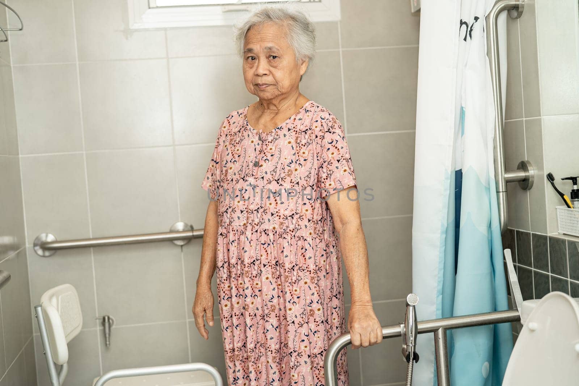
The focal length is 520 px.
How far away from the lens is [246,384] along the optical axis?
1540mm

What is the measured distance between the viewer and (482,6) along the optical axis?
1.48m

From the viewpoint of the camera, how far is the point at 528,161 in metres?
1.50

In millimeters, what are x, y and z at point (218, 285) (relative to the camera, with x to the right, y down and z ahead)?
(-213, 277, 1551)

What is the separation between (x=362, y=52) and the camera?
203 cm

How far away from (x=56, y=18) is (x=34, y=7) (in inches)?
3.3

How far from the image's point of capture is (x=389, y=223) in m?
2.08

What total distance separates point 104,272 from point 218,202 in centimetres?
65

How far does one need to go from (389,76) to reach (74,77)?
1202mm

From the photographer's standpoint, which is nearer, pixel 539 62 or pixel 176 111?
pixel 539 62

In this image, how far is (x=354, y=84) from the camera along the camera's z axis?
2031 mm

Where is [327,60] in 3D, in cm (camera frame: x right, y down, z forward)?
(15, -52, 202)

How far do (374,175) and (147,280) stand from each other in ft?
3.21

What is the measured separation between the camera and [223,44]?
1.98 metres

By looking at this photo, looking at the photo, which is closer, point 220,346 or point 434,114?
point 434,114

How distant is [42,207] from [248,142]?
928 millimetres

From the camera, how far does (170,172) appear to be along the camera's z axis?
1.99 m

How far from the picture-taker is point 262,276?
146cm

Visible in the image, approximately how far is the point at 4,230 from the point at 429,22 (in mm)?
1484

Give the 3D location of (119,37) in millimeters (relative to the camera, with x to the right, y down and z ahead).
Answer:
(-635, -583, 1939)
